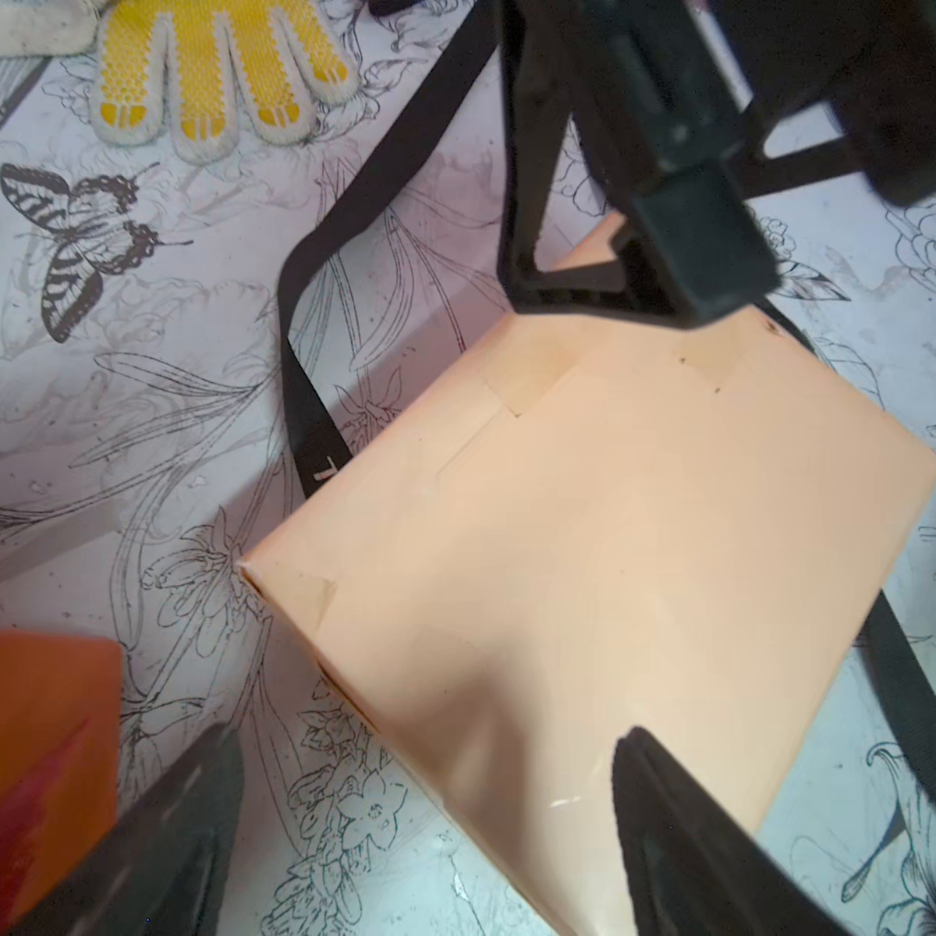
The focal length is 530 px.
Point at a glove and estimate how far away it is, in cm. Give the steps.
Location: (162, 40)
Edges: (96, 81), (356, 81)
Span in pixels = 356 - 96 = 260 px
Physical span ≈ 12.0 cm
Depth = focal length · physical span / span in pixels = 530 · 12.0 / 260 = 24.5 cm
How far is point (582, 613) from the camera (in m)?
0.13
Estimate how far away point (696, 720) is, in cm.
12.6
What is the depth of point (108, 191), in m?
0.23
